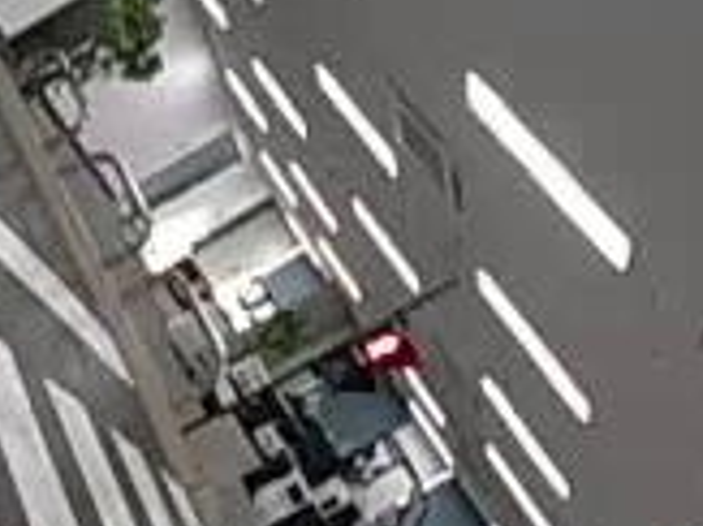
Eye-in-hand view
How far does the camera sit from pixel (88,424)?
493 centimetres
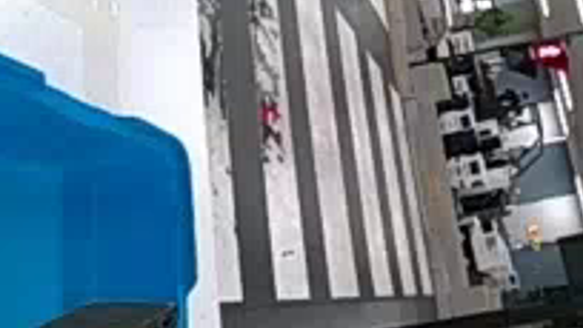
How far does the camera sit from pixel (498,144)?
809 centimetres
